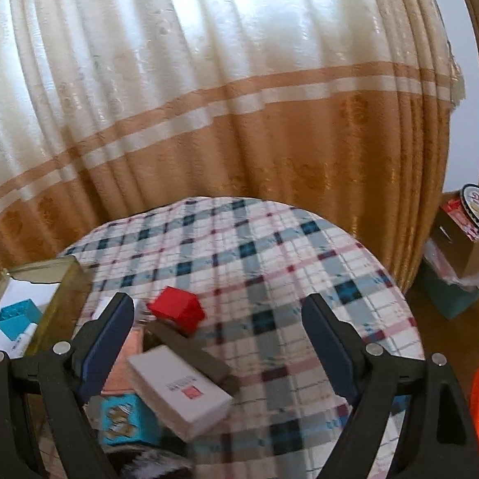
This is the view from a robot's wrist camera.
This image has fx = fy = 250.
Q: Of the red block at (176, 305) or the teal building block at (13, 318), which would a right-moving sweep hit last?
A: the red block
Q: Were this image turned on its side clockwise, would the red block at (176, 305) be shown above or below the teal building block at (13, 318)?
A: below
